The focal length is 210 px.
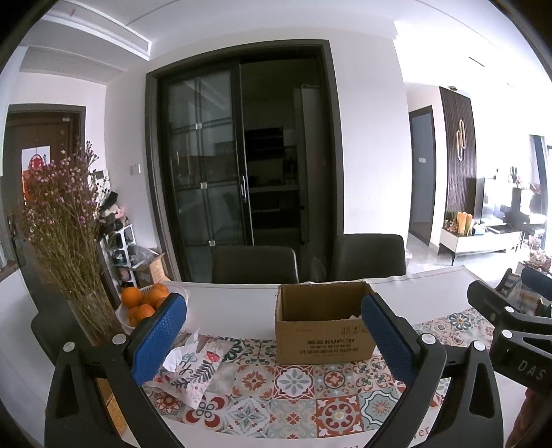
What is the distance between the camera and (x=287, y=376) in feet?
1.361

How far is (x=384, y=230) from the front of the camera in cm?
156.8

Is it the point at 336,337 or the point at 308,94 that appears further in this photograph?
the point at 308,94

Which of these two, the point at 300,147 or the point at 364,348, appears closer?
the point at 364,348

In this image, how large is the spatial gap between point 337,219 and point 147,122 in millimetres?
1790

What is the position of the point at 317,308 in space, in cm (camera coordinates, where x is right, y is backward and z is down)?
(12.0, -54.9, 20.3)

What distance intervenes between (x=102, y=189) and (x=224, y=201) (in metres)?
1.255

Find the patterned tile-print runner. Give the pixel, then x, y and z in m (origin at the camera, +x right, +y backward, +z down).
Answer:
[304, 396], at (0.066, -0.357, 0.351)

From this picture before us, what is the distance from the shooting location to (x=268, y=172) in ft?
8.155

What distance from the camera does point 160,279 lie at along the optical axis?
1762 mm

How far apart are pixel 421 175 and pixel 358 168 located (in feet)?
8.165

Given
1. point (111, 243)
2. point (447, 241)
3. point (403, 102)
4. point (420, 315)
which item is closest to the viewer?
point (420, 315)

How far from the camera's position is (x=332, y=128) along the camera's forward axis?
137.6 cm

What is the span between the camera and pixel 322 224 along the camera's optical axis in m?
1.822

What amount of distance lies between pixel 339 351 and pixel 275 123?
7.161 ft

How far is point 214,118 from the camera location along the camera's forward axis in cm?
148.3

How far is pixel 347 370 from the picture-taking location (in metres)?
0.409

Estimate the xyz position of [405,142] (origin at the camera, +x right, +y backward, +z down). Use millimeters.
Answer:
(1040, -1318, -727)
